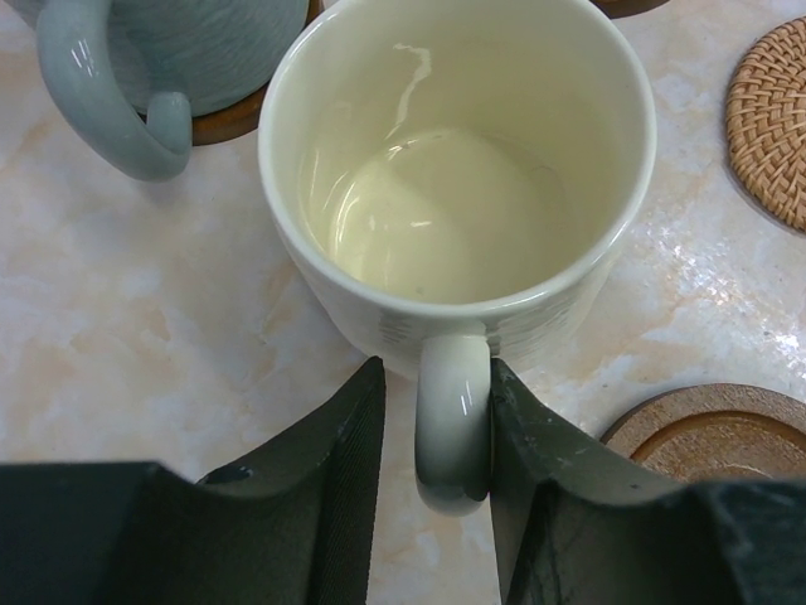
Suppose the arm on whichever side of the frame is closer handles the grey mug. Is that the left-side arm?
yes
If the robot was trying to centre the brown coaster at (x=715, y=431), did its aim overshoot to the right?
no
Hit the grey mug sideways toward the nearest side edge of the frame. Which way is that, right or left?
left
